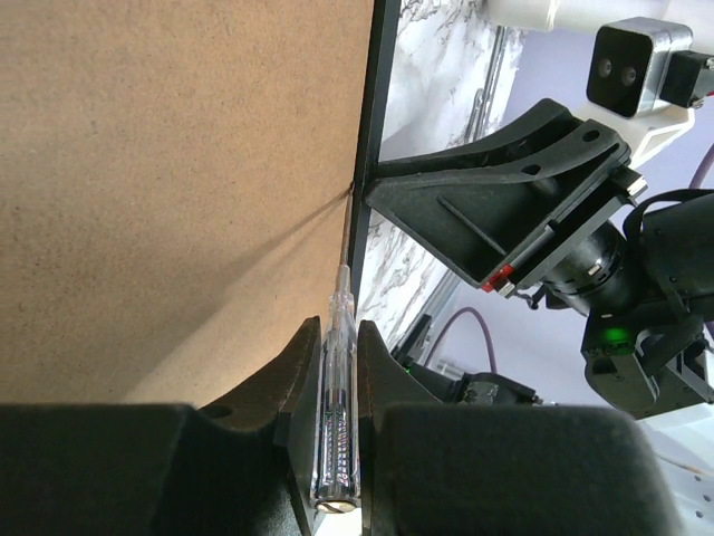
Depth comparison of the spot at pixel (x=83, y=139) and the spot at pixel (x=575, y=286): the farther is the spot at pixel (x=575, y=286).
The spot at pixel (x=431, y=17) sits 9.6 in from the camera.
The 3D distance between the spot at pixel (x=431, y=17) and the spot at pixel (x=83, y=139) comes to 8.6 in.
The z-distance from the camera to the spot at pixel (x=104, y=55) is 3.3 in.
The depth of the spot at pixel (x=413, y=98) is 10.4 in.
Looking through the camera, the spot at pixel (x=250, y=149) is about 5.2 in away.
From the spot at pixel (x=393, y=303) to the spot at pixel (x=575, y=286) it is 6.4 in.
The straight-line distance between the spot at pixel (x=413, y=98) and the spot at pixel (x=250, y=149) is 6.4 in.
